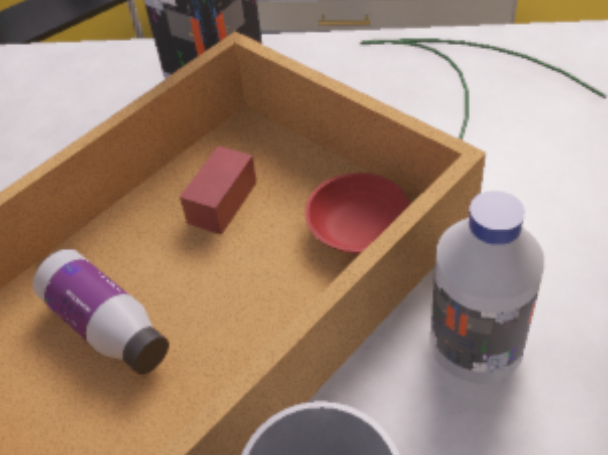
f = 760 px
Report the point-to-point distance between the point at column 258, row 85 and the point at column 389, row 305. I need it in inches. Just the number.
=> 9.8
Estimate how far from the lens the point at column 258, row 85 is. I need it in inches. Just the number.
=> 26.9
Is the point at column 123, row 453 out past 10 inches from the camera? Return a boolean.
=> True
